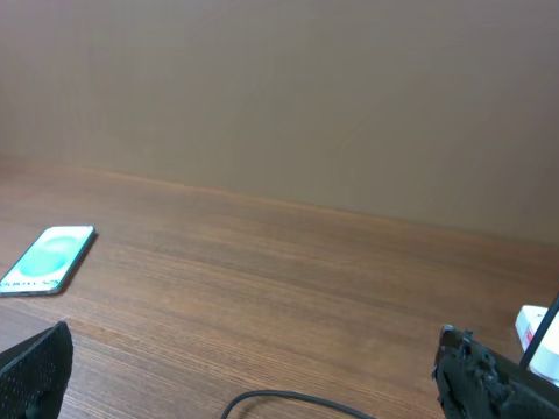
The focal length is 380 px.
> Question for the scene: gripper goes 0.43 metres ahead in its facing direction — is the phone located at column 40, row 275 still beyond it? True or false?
False
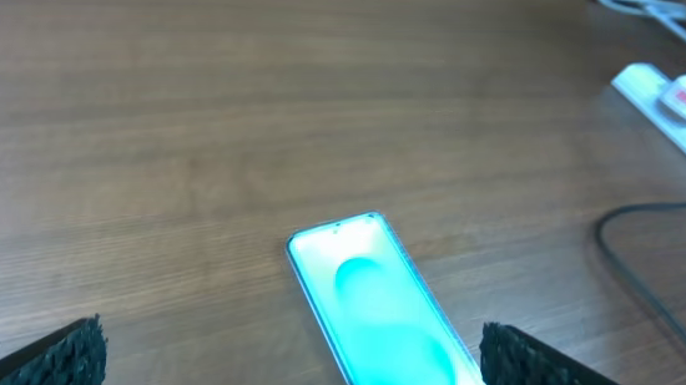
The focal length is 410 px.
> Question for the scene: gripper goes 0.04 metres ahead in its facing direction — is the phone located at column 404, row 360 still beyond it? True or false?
True
